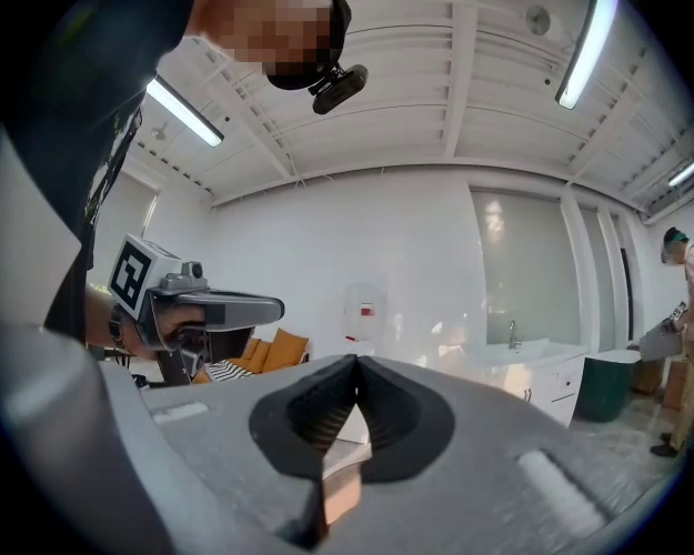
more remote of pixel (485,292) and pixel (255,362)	Pixel (255,362)
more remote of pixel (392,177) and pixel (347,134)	Pixel (392,177)
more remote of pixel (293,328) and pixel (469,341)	Pixel (293,328)
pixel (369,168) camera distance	189 cm
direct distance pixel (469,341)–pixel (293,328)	176 cm
